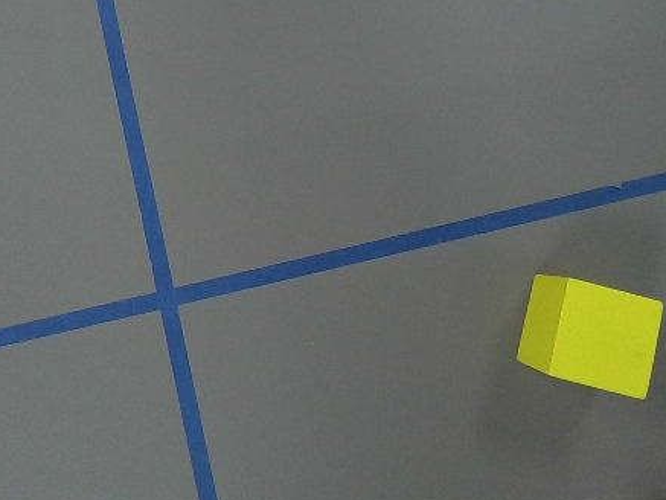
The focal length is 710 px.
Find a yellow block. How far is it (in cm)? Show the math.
Position in the image: (590, 334)
Opposite edges: (579, 381), (602, 287)
Span in pixels = sqrt((602 - 579)^2 + (381 - 287)^2) = 97 px
True span: about 4.8 cm
Distance from the camera = focal length * true span / span in pixels = 710 * 4.8 / 97 = 35.1 cm
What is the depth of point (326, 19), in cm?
42.4
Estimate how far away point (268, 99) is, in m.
0.42
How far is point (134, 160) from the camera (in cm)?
41.5
